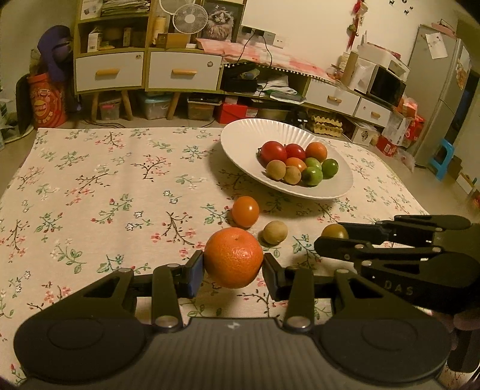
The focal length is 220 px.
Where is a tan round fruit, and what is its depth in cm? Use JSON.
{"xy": [275, 232], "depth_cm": 22.4}
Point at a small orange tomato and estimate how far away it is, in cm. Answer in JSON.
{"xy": [245, 210], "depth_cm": 23.4}
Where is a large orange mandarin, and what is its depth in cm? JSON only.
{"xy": [234, 257], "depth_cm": 13.1}
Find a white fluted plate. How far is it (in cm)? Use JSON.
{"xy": [240, 132], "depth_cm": 34.1}
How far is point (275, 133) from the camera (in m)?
0.376
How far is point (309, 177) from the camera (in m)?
0.285
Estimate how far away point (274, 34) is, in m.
1.106
